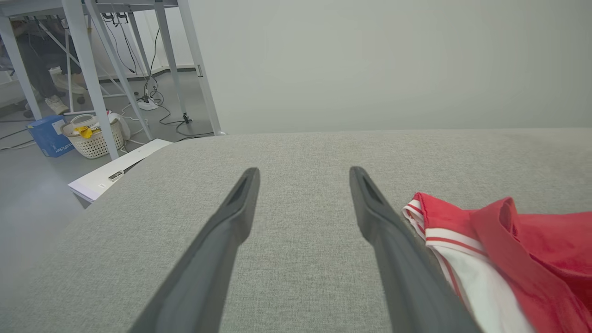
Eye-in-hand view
Tell me the distance from the camera to the spot at pixel (382, 87).
Answer: About 568 mm.
Between the spot at pixel (289, 317) and the spot at pixel (130, 117), how far is it?
Answer: About 1846 mm.
How far does the basket located at (94, 137) sit from the garment located at (499, 249)?
Answer: About 1446 mm.
